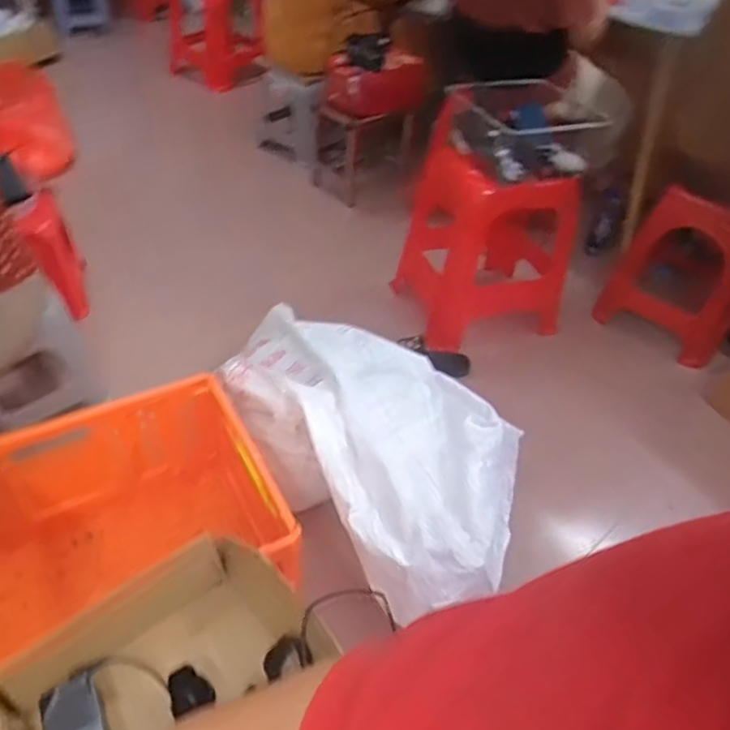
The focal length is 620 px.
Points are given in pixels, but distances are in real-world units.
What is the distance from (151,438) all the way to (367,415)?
16.69 inches

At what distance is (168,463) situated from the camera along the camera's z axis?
121.7cm

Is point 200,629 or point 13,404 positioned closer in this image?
point 200,629

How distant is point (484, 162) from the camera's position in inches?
58.94

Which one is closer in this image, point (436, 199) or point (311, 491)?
point (311, 491)

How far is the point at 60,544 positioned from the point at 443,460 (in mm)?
733

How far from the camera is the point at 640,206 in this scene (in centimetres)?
205.1

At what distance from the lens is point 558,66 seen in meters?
1.85

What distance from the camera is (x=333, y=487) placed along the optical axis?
3.486 feet

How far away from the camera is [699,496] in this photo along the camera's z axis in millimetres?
1384

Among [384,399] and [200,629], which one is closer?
[200,629]

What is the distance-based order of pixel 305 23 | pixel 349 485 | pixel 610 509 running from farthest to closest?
pixel 305 23
pixel 610 509
pixel 349 485

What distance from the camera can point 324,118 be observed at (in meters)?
2.20

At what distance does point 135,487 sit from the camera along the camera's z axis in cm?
120.7

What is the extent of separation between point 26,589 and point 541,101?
5.451 feet

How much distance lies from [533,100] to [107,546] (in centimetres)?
149.4

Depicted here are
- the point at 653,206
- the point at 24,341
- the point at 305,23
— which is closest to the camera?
the point at 24,341

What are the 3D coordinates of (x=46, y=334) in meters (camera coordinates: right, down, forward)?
(-0.668, -0.064, 1.295)

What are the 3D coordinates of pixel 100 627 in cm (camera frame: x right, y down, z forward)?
(-29.6, 29.3, 69.0)

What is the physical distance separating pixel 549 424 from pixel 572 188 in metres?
0.60

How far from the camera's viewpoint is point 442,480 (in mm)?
1108

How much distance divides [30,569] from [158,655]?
0.57 meters

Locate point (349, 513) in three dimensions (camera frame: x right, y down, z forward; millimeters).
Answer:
(-27, 251, 1041)
